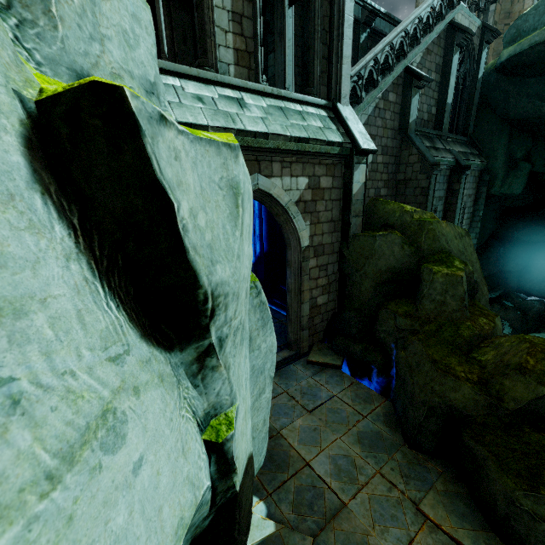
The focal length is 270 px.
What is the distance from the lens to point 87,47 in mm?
1495

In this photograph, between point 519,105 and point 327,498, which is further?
point 519,105

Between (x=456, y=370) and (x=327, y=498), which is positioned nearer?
(x=327, y=498)

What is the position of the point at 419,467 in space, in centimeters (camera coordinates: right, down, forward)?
(280, 373, 520)

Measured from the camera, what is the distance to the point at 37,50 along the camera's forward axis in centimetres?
126

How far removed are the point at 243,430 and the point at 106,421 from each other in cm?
136

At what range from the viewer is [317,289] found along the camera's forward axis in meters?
8.64

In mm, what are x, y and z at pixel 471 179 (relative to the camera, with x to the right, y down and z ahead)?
(10888, -5106, 14922)

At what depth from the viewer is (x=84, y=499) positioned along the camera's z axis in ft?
2.86

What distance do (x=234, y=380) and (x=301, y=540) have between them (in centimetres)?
400

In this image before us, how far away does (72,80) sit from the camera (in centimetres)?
139

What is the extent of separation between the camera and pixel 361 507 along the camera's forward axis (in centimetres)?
460

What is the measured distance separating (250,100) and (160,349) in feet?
21.7

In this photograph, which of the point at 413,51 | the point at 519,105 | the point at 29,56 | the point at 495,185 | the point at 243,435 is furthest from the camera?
the point at 495,185

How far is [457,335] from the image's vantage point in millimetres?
5988

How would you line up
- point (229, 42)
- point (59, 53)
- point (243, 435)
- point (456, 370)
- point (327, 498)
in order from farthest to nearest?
point (229, 42) > point (456, 370) > point (327, 498) > point (243, 435) > point (59, 53)

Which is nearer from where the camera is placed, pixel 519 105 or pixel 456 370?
pixel 456 370

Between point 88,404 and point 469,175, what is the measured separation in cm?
1864

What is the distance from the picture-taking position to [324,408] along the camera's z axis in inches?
264

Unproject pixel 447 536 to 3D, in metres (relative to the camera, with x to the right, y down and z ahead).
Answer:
(2.69, 4.06, 4.18)

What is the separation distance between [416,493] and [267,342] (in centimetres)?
388

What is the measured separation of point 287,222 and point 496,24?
66.8 ft

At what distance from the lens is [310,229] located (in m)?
7.90
